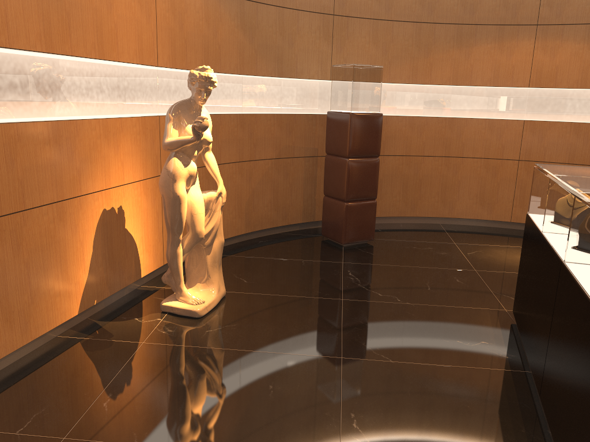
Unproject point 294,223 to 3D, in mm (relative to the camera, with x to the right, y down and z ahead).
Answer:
(-11, 32, 6363)

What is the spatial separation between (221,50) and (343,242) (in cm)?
242

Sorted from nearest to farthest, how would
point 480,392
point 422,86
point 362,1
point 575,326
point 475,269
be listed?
1. point 575,326
2. point 480,392
3. point 475,269
4. point 362,1
5. point 422,86

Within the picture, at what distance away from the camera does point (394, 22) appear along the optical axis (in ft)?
20.7

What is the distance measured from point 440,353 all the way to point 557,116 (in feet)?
14.3

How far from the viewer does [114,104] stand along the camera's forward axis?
12.4ft

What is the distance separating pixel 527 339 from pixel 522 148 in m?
3.96

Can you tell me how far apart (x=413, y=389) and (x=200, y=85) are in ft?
7.97

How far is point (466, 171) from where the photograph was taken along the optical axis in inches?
269

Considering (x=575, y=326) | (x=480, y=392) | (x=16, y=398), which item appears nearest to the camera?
(x=575, y=326)

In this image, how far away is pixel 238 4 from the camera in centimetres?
518

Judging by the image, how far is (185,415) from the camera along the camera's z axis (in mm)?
2680

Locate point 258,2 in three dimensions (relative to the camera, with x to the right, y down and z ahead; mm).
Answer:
(-386, -2305, 5386)

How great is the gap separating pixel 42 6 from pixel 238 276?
2672 mm

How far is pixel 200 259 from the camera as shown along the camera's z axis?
13.4 ft

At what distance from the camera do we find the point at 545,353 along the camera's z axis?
2.81m

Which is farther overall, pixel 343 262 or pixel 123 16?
pixel 343 262

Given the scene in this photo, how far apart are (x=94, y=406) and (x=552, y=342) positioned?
2.45 m

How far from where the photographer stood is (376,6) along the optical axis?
6.21 meters

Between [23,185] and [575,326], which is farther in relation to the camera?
[23,185]

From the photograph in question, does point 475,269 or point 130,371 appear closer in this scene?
point 130,371

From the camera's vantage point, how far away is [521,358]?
11.1ft

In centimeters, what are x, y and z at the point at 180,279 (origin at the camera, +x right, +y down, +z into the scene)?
(-88, 45, 390)
